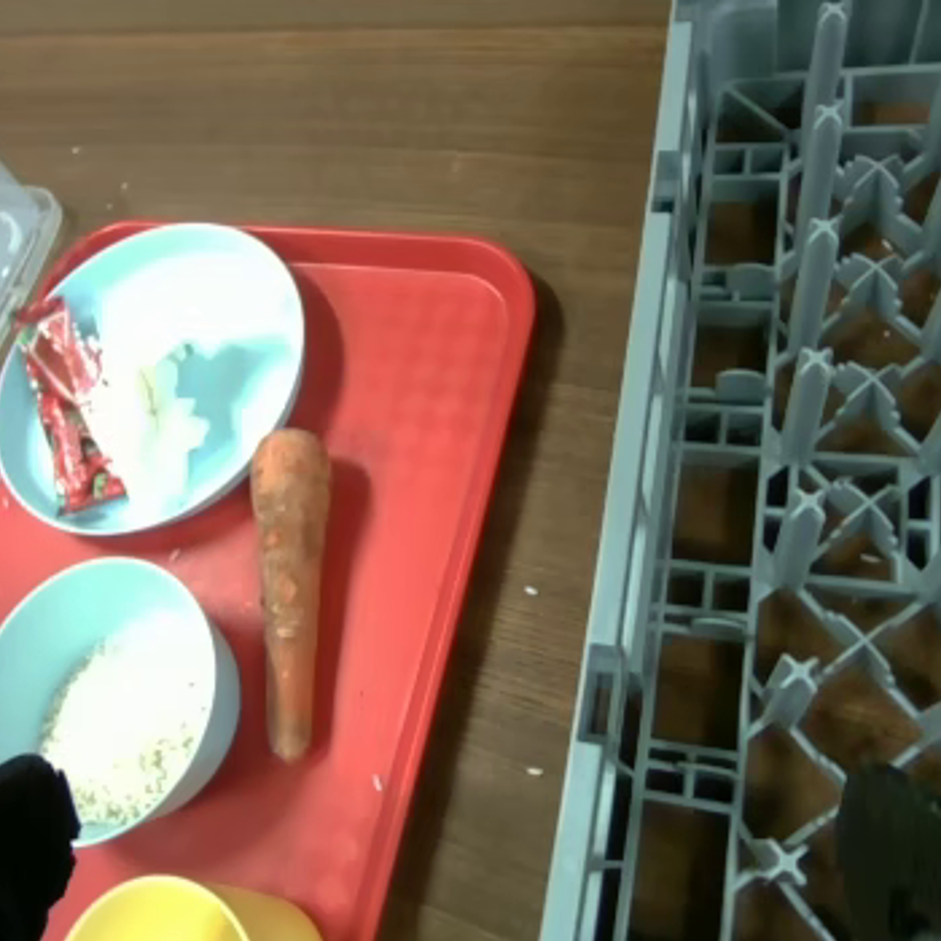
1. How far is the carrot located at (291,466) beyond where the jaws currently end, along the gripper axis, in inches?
11 in forward.
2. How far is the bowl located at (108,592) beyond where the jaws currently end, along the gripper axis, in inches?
10 in forward.
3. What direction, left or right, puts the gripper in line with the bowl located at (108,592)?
Left, I think.
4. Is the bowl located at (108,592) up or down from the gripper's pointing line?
It's down.
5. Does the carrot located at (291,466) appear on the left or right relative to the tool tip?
Pretty sure it's left.
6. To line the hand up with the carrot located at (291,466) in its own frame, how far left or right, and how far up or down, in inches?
You'd move 3 in left and 3 in down.
